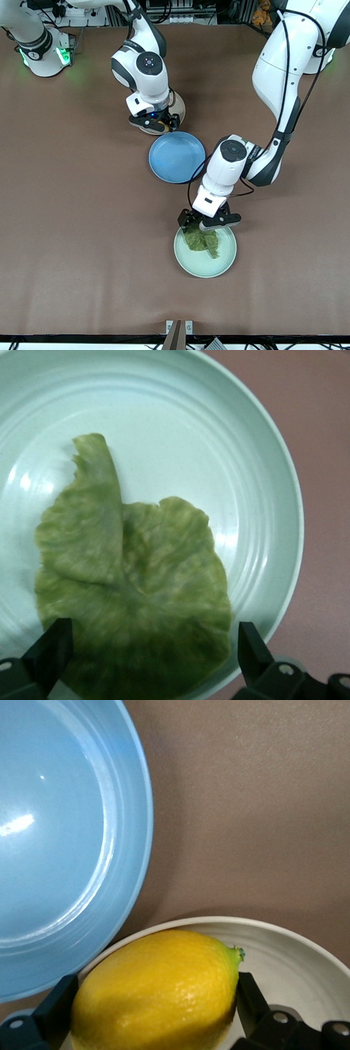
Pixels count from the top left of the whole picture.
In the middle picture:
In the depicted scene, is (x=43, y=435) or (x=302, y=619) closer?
(x=43, y=435)

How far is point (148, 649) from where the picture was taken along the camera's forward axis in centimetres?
15.0

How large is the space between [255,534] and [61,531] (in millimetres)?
122

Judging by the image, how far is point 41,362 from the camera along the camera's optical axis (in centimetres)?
15.6

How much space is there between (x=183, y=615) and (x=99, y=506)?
7.7 centimetres

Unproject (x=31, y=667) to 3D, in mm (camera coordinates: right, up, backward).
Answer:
(-57, -57, -111)

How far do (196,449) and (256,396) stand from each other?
9.0cm

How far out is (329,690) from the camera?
3.76 inches

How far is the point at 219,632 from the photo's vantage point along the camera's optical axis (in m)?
0.16

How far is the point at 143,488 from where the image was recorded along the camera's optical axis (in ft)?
0.57

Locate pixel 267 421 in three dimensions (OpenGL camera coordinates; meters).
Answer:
(0.067, 0.075, -0.205)

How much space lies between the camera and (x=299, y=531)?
0.634ft

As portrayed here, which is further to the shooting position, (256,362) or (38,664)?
(256,362)

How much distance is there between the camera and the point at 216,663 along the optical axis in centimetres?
15.8

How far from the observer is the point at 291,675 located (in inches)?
3.93

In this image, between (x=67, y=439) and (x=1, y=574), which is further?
(x=67, y=439)

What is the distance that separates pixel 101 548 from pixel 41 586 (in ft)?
0.12

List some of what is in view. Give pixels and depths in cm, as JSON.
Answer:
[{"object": "mint plate", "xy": [259, 445], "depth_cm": 19.8}]
